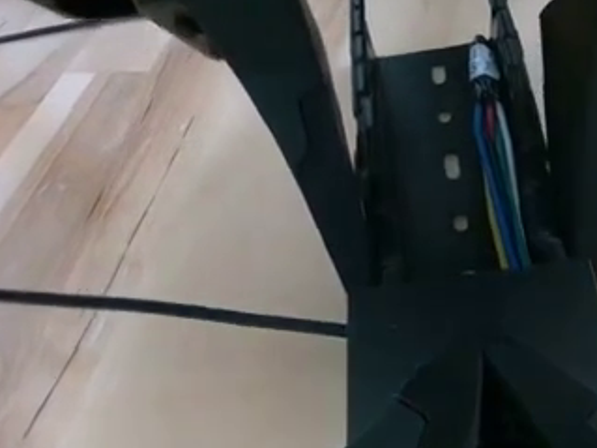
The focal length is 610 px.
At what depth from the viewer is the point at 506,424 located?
3.01 inches

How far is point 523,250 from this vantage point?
4.90 inches

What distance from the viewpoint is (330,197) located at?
0.13 meters

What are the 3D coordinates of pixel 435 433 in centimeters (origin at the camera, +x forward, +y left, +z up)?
(6.2, -1.4, -2.2)

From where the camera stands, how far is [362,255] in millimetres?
130

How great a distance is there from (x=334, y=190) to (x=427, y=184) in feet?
0.08

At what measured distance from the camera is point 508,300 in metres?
0.12

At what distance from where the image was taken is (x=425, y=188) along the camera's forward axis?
0.14 metres

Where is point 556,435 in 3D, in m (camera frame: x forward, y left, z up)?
(0.060, -0.027, -0.023)

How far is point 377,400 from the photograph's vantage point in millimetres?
109

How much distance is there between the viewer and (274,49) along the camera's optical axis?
0.399 ft
